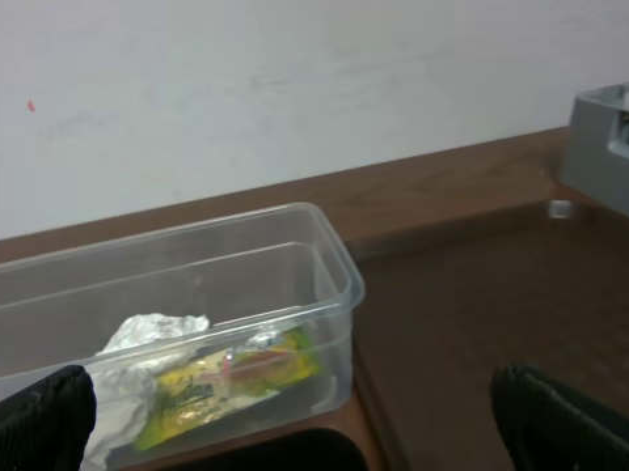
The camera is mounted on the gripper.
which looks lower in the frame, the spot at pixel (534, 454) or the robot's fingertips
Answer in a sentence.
The spot at pixel (534, 454) is lower in the frame.
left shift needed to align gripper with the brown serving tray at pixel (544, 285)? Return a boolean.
false
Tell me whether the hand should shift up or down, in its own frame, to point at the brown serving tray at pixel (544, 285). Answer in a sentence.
Go down.
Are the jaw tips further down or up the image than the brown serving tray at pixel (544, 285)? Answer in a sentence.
The jaw tips are further down in the image.
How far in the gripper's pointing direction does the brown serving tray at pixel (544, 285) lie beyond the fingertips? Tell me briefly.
About 23.5 centimeters along the axis.
